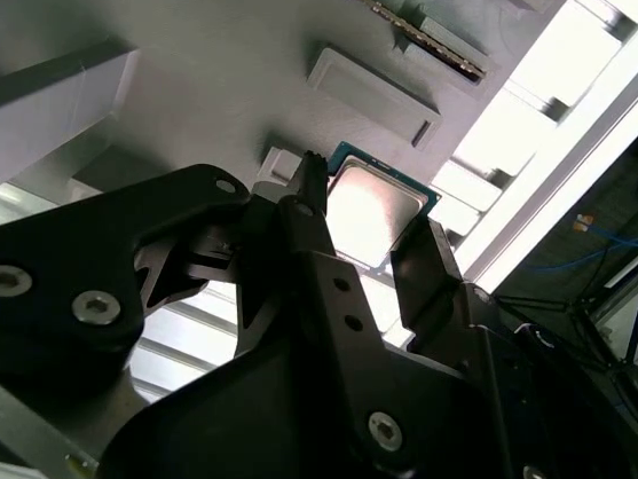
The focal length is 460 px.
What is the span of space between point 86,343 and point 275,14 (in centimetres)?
15.9

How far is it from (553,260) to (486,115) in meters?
1.194

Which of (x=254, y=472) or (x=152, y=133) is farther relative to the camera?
(x=152, y=133)

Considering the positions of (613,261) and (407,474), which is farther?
(613,261)

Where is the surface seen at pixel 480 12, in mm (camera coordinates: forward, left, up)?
(179, -65, 91)

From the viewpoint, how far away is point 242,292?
114 millimetres

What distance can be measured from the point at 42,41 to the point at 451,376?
0.208m

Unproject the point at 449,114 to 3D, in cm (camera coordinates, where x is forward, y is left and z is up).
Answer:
(20.0, -5.8, 5.6)

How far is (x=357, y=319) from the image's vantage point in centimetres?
8.5

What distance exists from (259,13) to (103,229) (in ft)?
0.438

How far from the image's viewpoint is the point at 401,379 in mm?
82

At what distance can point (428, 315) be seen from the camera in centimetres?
12.8

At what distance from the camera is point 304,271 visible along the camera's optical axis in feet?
0.305

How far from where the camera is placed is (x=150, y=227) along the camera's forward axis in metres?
0.090

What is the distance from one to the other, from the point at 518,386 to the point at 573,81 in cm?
16.6

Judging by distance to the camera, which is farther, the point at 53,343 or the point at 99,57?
the point at 99,57

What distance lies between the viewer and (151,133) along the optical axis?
0.212 m

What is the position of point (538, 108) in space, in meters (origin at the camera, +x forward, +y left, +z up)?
(0.204, -0.101, 0.060)

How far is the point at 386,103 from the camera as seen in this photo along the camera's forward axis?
0.620ft

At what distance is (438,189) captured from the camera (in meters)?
0.228

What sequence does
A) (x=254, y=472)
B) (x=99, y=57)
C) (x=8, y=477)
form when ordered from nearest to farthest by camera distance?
1. (x=254, y=472)
2. (x=99, y=57)
3. (x=8, y=477)

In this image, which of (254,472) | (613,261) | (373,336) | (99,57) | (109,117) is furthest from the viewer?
(613,261)

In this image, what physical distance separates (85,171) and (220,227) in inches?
4.44
